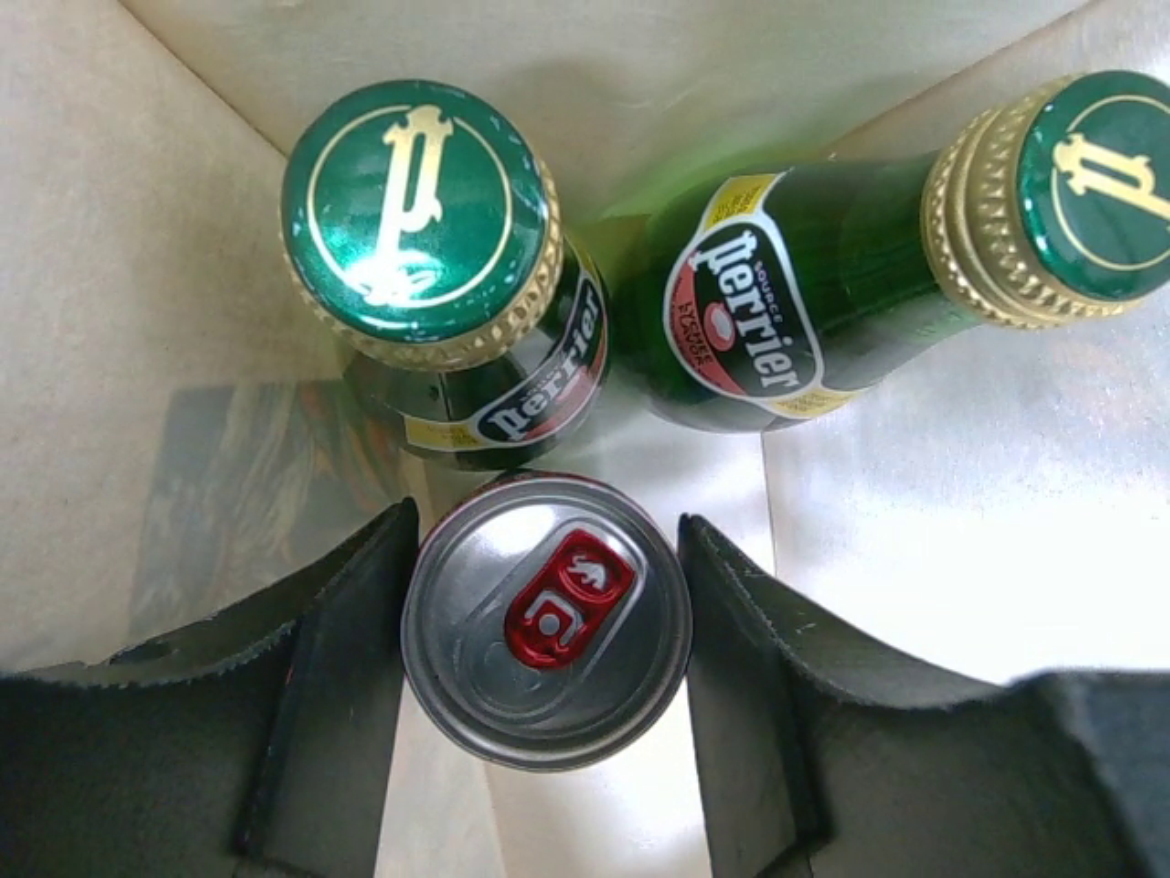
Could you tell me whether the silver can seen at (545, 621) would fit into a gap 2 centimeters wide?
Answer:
no
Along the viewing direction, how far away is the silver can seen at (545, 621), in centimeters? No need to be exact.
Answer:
about 12 centimeters
